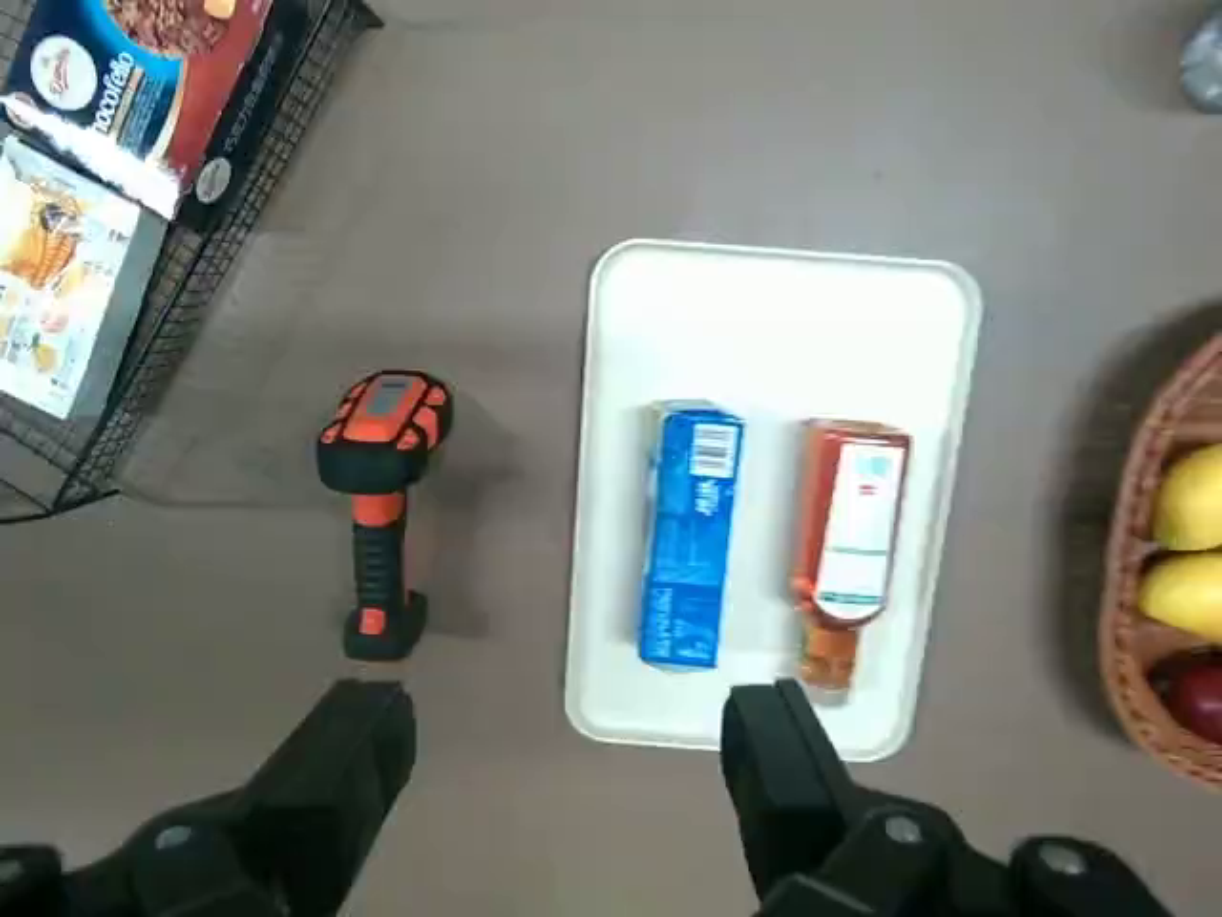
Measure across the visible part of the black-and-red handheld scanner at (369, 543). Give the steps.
Actual size ≈ 19.8 cm
Edge pixels: (354, 659), (392, 371)
Size in the image = √((392 − 354)² + (659 − 371)²) = 290 px
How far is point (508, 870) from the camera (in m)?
0.61
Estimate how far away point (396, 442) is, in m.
0.45
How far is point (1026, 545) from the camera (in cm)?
53.7
